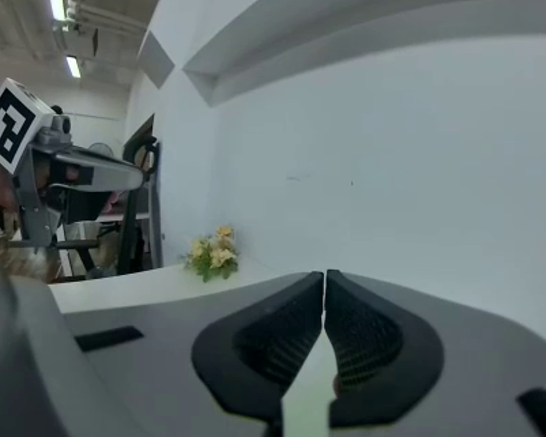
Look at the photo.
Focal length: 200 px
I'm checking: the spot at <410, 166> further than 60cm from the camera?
no

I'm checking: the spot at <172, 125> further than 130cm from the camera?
no

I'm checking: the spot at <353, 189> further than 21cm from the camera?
yes

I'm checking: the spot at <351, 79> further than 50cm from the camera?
no

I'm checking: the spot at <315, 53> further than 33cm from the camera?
yes

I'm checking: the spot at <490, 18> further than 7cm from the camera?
yes

